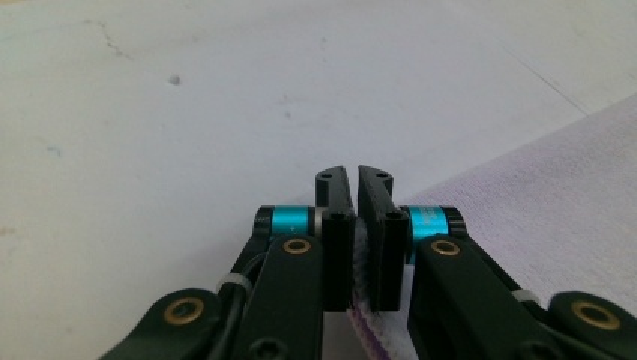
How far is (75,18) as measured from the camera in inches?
6.99

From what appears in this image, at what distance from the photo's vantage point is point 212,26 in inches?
7.32

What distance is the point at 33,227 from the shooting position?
4.47 inches

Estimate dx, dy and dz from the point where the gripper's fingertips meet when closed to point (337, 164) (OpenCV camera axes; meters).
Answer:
(-0.002, -0.014, 0.028)

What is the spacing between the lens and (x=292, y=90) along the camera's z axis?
0.164 m

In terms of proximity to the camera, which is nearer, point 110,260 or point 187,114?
point 110,260

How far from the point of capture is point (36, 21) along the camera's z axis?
0.173m

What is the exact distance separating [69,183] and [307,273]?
11.3cm

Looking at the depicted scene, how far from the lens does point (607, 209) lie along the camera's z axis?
135 mm

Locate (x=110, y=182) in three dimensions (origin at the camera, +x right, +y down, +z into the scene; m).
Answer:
(-0.081, 0.001, 0.126)

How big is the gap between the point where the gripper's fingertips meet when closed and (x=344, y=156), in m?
0.036

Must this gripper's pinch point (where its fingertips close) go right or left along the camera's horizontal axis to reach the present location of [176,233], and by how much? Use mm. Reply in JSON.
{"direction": "left", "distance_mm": 61}

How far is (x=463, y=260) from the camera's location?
0.066m

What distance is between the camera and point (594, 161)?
0.158 metres

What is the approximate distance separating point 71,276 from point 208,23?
14.8cm

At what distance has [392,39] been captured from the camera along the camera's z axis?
19.7 cm

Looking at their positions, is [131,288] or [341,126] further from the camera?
[341,126]

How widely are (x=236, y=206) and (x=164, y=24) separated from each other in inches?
4.96

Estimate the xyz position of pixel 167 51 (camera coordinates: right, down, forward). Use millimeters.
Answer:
(-80, -68, 170)

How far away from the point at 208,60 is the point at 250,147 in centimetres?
6.2

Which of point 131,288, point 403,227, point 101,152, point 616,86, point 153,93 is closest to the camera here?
point 403,227

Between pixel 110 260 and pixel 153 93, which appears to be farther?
pixel 153 93

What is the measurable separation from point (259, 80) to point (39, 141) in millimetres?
97

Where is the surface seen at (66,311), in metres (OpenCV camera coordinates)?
(-0.078, 0.041, 0.100)

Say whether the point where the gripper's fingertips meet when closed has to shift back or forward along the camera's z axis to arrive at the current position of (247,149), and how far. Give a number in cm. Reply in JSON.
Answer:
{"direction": "forward", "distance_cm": 2.7}

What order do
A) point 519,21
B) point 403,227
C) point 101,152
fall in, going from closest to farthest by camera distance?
1. point 403,227
2. point 101,152
3. point 519,21

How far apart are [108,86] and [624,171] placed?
249 millimetres
